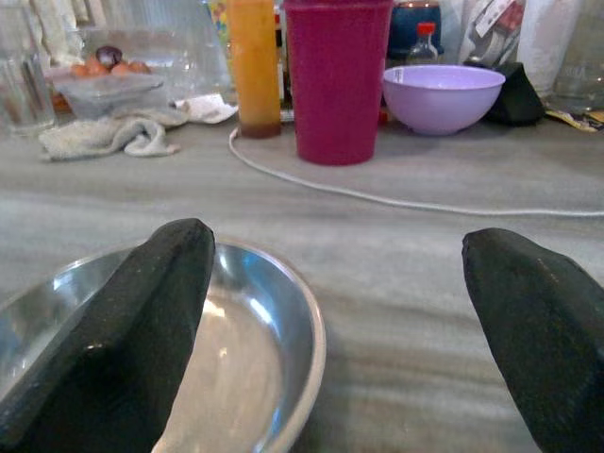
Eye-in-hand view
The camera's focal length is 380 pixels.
the surface at x=523, y=83 distance to camera (cm) = 45.4
sensor-to-bowl at x=245, y=358 distance (cm) = 17.0
nearer of the surface at x=567, y=95 and the surface at x=507, y=200 = surface at x=507, y=200
